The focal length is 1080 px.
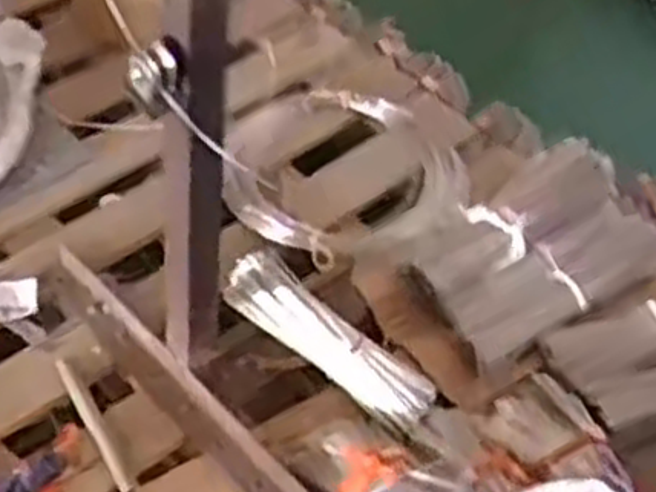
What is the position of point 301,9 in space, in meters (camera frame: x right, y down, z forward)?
(-0.049, -0.429, 1.967)

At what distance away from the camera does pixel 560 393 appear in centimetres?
143.9

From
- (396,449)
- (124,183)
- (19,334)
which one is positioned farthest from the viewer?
(124,183)

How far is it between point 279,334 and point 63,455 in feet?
1.048

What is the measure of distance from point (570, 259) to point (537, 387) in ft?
0.773

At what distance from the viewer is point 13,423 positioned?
1.412 meters

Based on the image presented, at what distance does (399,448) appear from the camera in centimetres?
133.4

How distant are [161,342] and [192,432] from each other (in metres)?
0.130

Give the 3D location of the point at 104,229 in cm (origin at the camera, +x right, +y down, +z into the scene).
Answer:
(-32.2, -2.4, 154.5)

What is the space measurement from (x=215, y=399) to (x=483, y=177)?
0.580 metres

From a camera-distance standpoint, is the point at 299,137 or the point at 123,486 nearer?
the point at 123,486

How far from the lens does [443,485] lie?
1277 mm

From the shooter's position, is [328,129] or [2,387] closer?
[2,387]

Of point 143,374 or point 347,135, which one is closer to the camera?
point 143,374

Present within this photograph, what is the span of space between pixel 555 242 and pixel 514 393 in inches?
9.88

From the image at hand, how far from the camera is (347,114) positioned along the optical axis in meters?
1.797

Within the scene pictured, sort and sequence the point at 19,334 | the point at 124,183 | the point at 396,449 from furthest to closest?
1. the point at 124,183
2. the point at 19,334
3. the point at 396,449

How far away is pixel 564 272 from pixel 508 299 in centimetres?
9.4

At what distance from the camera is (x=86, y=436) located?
4.462 ft

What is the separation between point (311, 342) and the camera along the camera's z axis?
1430mm

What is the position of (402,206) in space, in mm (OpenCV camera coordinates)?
(117, -64, 1746)

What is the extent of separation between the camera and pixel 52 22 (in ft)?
6.998

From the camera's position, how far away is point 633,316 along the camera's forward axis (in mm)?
1489
